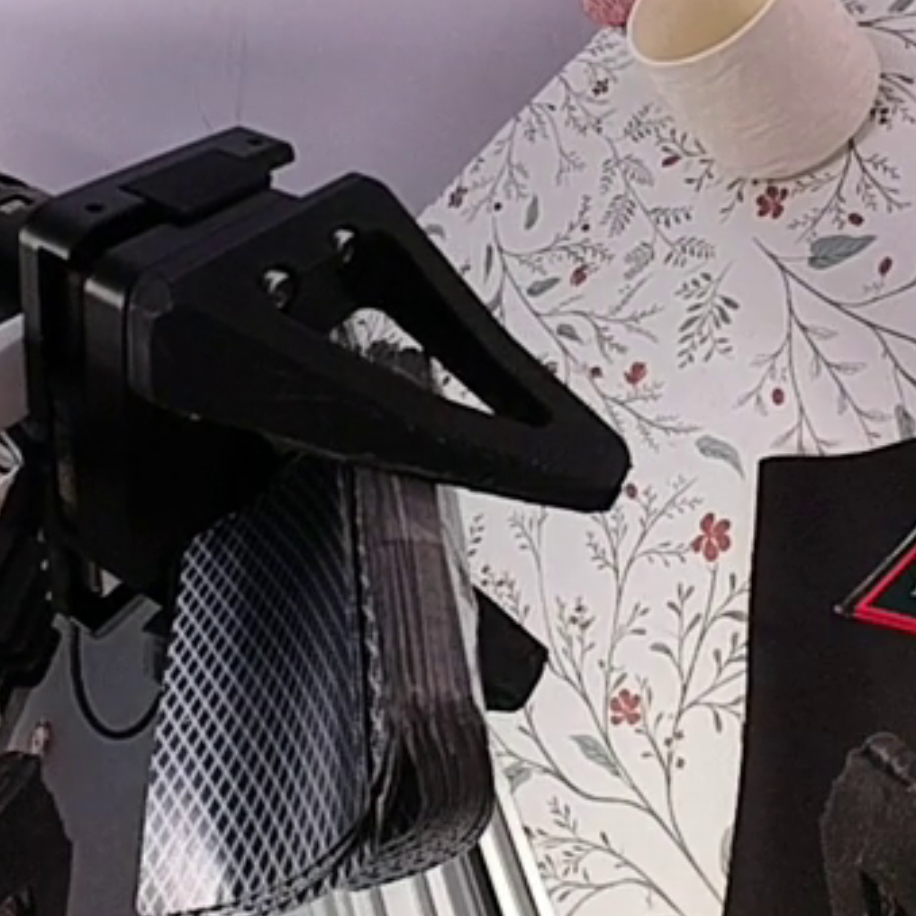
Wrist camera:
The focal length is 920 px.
<question>Find the cream cup and give the pixel. Don't guess: give 'unknown' if it isn't shown.</question>
<answer>x=749, y=33</answer>
<question>Is there a deck in view?</question>
<answer>yes</answer>
